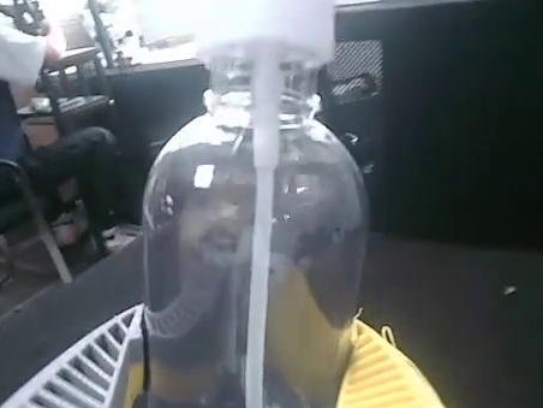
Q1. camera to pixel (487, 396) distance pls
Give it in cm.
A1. 32.1 centimetres.

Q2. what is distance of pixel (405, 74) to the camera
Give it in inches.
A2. 23.9 inches.

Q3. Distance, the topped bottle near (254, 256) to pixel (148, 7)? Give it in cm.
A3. 274.3 centimetres.

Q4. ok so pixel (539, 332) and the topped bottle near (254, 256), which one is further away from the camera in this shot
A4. Pixel (539, 332).

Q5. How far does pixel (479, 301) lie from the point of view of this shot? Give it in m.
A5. 0.409 metres.

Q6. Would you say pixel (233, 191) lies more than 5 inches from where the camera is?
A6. No.

